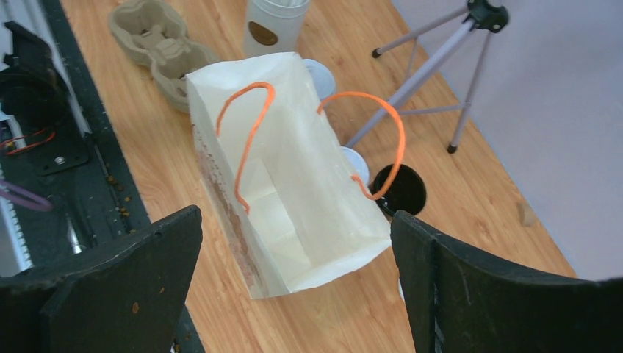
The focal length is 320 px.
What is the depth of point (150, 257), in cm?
10.0
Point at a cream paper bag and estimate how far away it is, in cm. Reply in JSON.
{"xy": [305, 227], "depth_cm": 48.4}
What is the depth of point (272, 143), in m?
0.475
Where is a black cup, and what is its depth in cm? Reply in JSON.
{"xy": [405, 195], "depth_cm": 52.7}
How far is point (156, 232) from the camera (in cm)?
10.6
